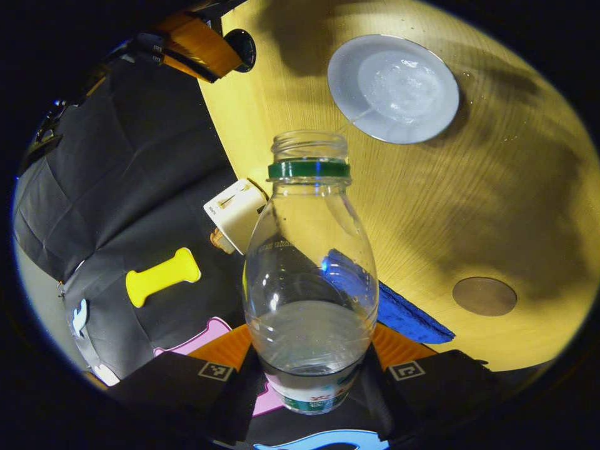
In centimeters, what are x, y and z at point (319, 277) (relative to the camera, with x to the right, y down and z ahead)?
(0.7, 2.2, 7.1)

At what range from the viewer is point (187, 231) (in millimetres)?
549

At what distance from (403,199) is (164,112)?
85.7 centimetres

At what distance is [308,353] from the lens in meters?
0.070

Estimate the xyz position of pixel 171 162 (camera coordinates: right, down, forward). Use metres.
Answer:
(-0.483, -0.266, 0.605)

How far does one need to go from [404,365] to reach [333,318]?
0.043 metres

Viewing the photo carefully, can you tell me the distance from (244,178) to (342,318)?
56.7cm

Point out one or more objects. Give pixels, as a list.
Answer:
- water bottle [311,275]

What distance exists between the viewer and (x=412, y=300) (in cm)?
28.9

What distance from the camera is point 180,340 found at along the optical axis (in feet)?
1.204

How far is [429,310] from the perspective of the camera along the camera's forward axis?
26.1 centimetres

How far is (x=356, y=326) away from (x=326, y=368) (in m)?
0.028

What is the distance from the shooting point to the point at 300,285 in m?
0.071

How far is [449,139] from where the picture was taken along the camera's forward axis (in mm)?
91

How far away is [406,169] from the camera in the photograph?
145 millimetres

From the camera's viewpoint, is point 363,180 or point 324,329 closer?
point 324,329

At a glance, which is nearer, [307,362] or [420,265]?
[307,362]

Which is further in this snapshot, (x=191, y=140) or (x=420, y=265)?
(x=191, y=140)
